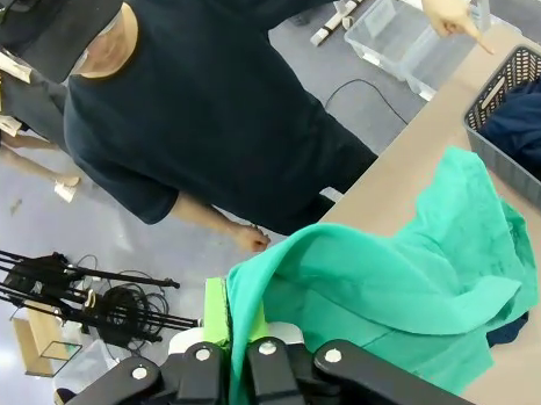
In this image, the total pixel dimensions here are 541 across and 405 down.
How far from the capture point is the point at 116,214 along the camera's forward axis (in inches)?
98.24

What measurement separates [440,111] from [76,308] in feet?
4.890

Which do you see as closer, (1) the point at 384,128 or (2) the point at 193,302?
(1) the point at 384,128

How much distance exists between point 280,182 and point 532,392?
680 millimetres

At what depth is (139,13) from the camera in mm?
613

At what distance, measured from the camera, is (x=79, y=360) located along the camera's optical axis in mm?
2088

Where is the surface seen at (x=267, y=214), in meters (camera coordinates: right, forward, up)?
(-0.007, 1.018, -0.028)

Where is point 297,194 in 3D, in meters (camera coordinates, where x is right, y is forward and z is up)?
(0.065, 1.001, 0.019)

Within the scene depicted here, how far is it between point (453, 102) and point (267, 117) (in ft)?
1.319

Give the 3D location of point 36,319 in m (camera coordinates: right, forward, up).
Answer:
(-1.318, 2.076, -0.689)

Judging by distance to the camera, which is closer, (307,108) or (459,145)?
(459,145)

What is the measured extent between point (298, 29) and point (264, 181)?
5.728 ft

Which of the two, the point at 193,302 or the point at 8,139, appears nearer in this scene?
the point at 193,302

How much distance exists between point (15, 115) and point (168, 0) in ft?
5.959

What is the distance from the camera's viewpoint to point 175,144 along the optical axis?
734 mm

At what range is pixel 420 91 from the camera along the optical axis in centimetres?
171.3

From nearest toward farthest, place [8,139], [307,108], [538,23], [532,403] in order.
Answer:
[532,403] → [307,108] → [538,23] → [8,139]

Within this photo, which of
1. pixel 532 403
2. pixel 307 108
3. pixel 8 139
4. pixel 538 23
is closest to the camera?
pixel 532 403

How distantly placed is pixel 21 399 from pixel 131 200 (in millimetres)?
2788

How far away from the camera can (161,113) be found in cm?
68.9

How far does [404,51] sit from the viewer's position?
192.6cm

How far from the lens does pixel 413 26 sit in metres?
1.947

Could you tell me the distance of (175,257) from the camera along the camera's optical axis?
2.163 meters
